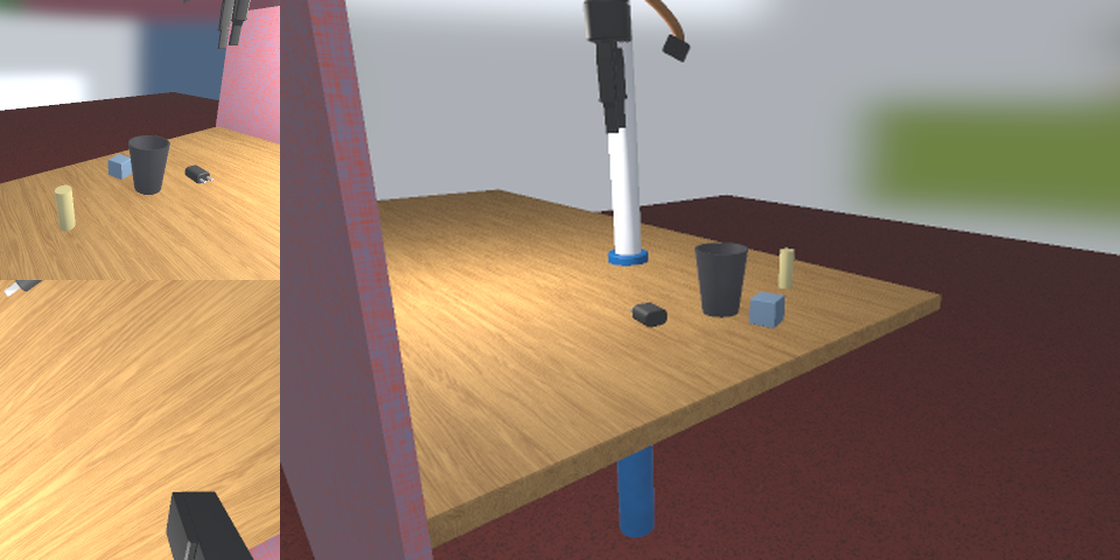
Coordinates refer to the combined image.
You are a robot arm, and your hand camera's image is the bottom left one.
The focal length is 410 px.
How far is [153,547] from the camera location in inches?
20.88

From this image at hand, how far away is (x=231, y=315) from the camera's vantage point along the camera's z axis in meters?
0.403

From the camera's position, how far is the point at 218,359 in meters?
0.422

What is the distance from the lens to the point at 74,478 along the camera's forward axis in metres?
0.470
